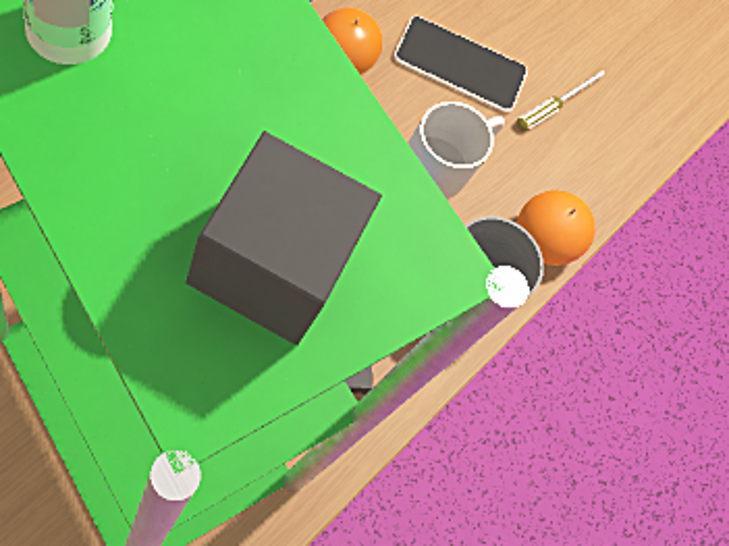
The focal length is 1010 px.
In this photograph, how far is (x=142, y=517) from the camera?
0.498 meters

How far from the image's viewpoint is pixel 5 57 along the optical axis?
1.545 feet

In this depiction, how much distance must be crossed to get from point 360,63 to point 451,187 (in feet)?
0.556

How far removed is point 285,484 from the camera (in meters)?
0.967

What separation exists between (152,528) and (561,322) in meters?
1.683

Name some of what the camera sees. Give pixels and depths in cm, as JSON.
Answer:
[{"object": "mug", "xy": [453, 144], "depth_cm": 115.2}, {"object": "phone", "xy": [460, 65], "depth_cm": 119.3}, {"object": "cube", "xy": [281, 237], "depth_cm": 41.1}]

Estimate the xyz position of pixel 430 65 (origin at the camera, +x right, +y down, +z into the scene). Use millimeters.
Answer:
(76, -242, 1183)

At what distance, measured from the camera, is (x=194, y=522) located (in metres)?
0.934

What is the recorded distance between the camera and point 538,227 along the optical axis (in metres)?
1.077

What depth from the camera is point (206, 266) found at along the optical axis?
0.426 meters

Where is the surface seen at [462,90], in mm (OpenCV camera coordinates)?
(111, -212, 1182)

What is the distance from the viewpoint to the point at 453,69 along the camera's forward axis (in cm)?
118.9

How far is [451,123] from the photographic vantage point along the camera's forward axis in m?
1.122
